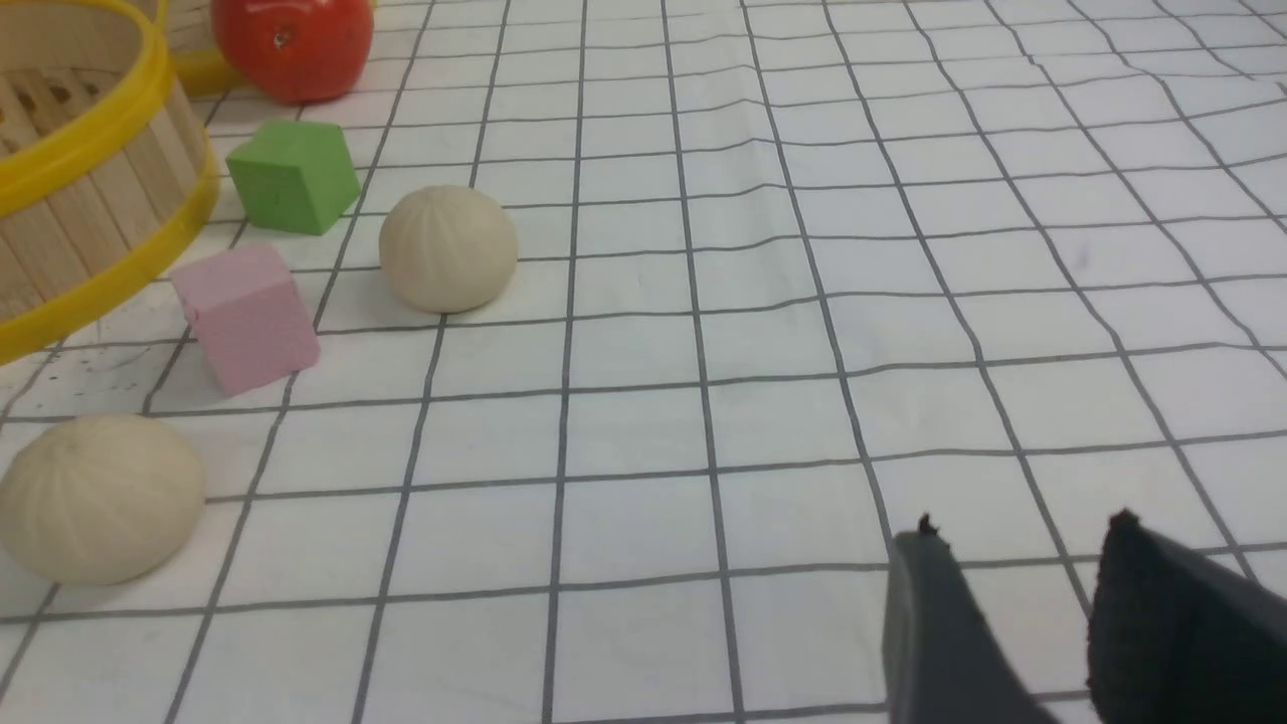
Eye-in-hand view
Suppose a toy car drives from the basket near [109, 182] straight to the photo's left side. Does it have to cross the middle of the photo?
(A) no
(B) yes
-> A
One statement says the green cube near [293, 172] is right of the image centre; another says it is left. Which should be accepted, the first or the second?
(A) the first
(B) the second
-> B
Trimming the image from the top edge downward, which of the green cube near [293, 172] or the pink cube near [238, 295] stays visible longer?
(A) the green cube
(B) the pink cube
-> B
